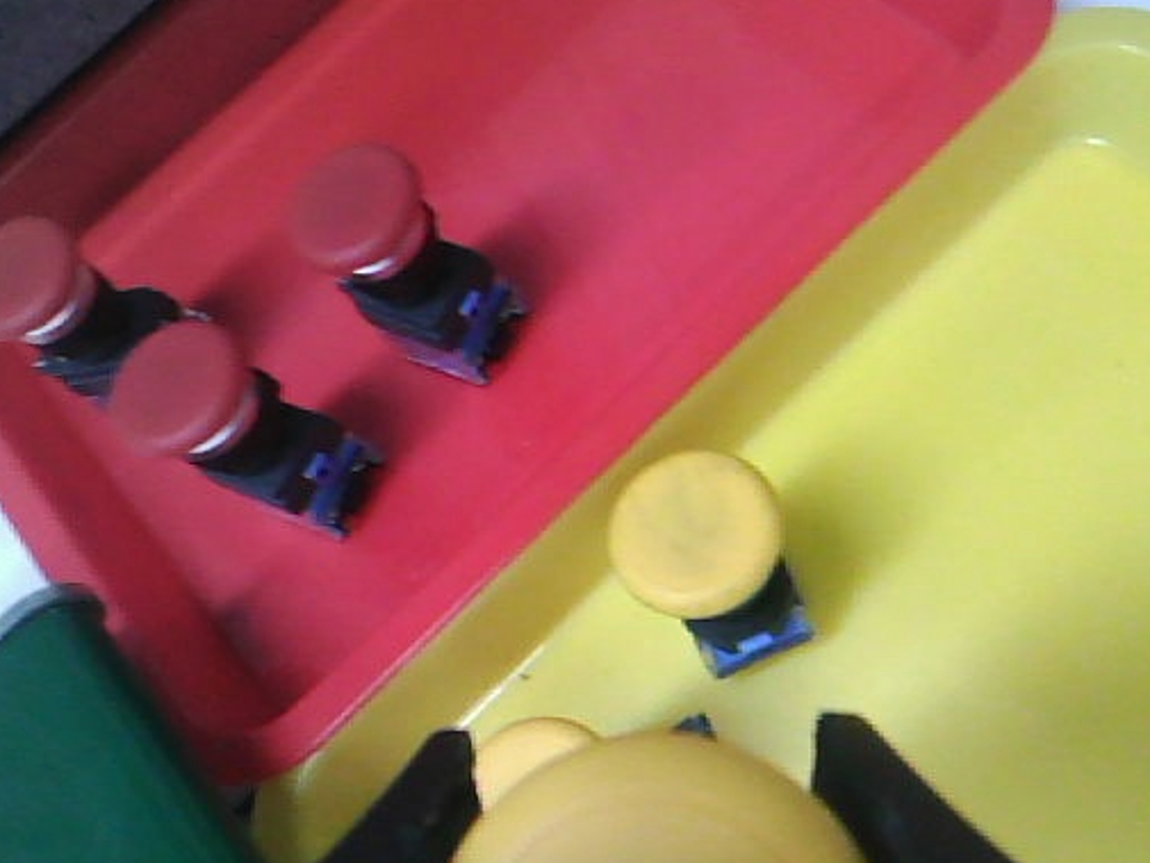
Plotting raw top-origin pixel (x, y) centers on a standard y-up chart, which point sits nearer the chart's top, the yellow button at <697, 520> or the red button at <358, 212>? The yellow button
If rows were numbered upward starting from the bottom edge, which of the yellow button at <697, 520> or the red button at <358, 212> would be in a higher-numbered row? The red button
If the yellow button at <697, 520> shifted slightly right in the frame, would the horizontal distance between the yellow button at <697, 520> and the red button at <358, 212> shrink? No
